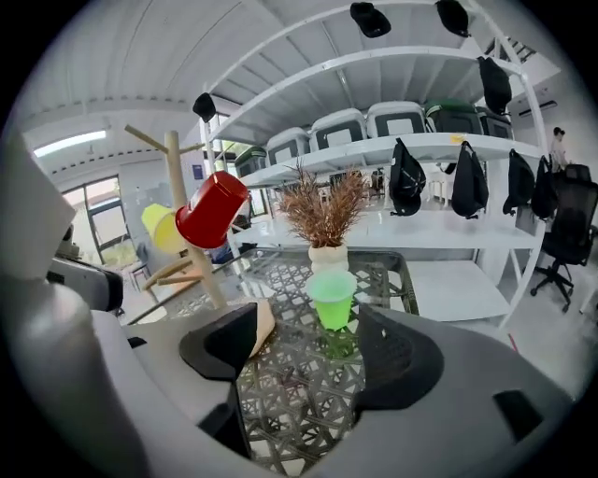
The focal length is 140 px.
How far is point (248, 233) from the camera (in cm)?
103.6
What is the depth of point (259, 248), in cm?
67.4
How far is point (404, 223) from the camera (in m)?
0.673
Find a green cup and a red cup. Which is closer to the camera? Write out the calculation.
Green cup: pixel (331, 288), depth ~ 18.4 cm
Red cup: pixel (204, 221), depth ~ 13.2 cm
Compare the depths: 13.2 < 18.4
Closer to the camera: red cup
